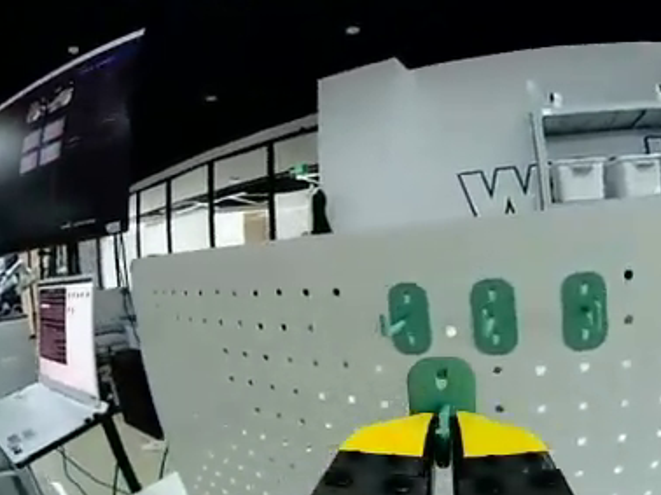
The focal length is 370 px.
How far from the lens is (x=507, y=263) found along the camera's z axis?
0.183m

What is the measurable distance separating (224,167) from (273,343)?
4659mm

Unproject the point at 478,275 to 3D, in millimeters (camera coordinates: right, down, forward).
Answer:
(81, 16, 192)

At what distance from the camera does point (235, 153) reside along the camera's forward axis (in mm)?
4501

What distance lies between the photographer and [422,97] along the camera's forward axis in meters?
2.634

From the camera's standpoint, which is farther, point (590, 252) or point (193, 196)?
point (193, 196)

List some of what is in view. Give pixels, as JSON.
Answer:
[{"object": "laptop", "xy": [41, 415]}]

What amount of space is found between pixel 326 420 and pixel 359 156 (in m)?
2.658

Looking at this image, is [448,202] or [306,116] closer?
[448,202]

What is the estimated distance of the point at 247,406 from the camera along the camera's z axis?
30.8cm

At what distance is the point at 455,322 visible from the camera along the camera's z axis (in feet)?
0.660

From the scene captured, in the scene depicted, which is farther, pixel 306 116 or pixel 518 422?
pixel 306 116

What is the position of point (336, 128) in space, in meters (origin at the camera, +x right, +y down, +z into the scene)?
(0.019, -0.947, 2.878)

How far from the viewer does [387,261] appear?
0.731 feet

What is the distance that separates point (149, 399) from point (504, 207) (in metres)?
2.833

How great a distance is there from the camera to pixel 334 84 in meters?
2.913

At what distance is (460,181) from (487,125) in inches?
18.29

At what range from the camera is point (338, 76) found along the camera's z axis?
2904 mm
